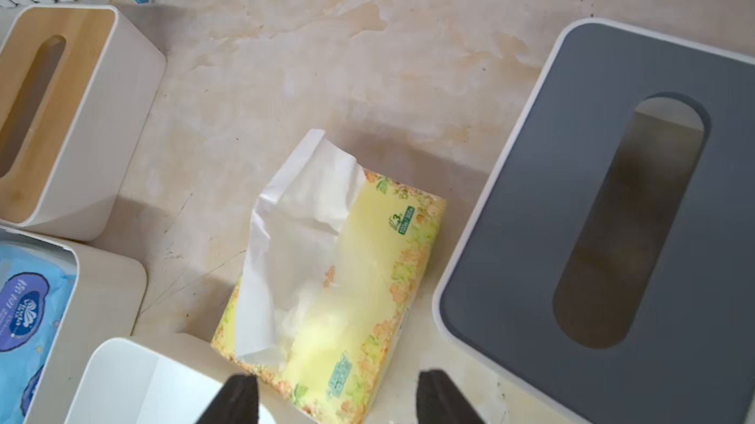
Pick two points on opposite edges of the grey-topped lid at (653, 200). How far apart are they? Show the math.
Actual span: about 17.2 cm
Opposite edges: (574, 419), (709, 47)
Apparent span = sqrt((709 - 574)^2 + (419 - 47)^2) = 396 px
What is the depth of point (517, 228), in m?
0.17
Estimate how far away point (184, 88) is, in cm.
32.6
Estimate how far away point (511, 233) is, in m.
0.17
